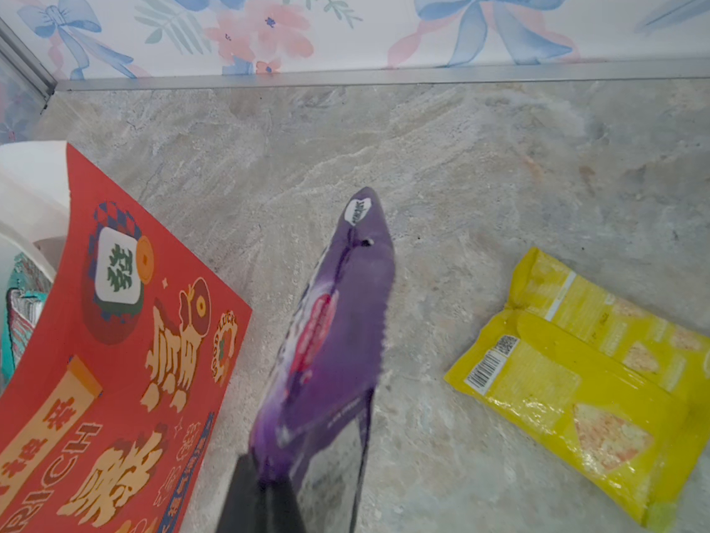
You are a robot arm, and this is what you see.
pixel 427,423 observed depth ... 37 cm.
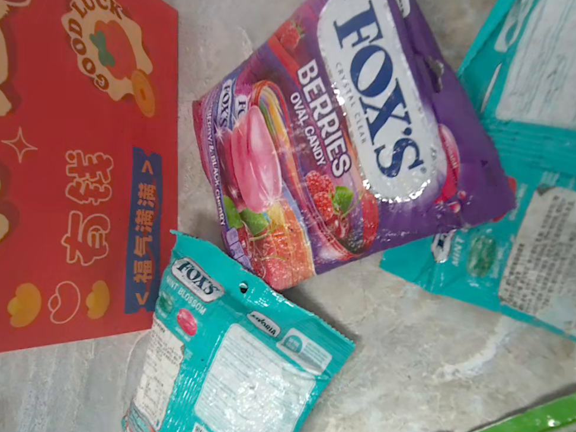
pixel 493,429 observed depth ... 17 cm.
